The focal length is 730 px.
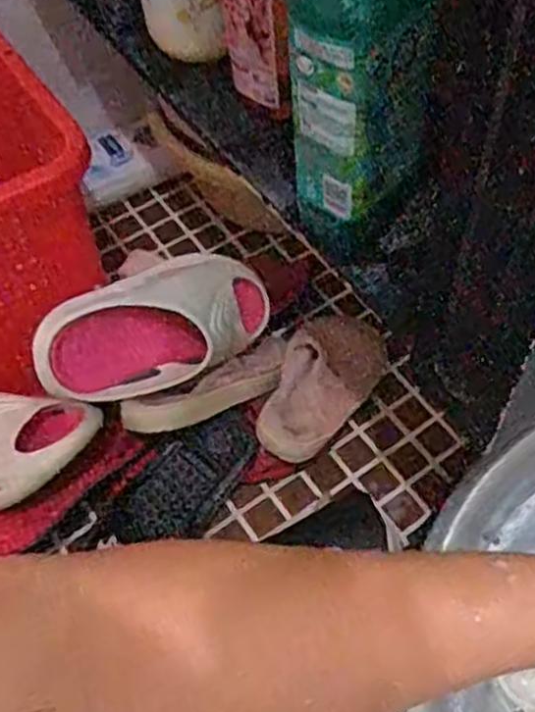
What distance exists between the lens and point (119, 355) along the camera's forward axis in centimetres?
73.9

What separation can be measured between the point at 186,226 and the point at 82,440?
442 mm

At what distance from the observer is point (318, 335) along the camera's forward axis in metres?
0.87

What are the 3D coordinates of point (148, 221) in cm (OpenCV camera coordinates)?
(-17.3, -19.9, 109.6)

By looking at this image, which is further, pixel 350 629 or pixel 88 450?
pixel 88 450

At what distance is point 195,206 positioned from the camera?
3.490 feet

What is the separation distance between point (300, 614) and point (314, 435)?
1.678 ft

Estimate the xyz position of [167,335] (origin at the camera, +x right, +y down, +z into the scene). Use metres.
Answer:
(-0.101, -0.021, 0.756)

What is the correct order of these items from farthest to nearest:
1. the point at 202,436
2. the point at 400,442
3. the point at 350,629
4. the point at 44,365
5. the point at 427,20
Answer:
1. the point at 400,442
2. the point at 202,436
3. the point at 44,365
4. the point at 427,20
5. the point at 350,629

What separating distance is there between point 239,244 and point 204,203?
0.08 m

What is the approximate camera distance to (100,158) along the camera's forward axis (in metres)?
1.03

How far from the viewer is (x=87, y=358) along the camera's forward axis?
0.72 m

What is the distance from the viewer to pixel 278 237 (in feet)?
3.53

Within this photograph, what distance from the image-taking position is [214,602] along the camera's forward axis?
27.8cm

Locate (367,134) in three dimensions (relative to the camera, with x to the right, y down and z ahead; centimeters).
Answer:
(6.7, -14.8, 48.1)

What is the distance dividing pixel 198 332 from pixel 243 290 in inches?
3.58

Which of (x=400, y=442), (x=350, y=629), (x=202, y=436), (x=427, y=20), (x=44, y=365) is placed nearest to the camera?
(x=350, y=629)

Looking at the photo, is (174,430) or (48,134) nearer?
(48,134)

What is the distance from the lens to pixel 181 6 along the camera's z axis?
66.1 cm

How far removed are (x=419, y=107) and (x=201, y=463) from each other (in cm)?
45.2

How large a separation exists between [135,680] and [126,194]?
891 mm

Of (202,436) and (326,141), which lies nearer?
(326,141)

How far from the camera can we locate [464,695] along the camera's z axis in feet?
2.07
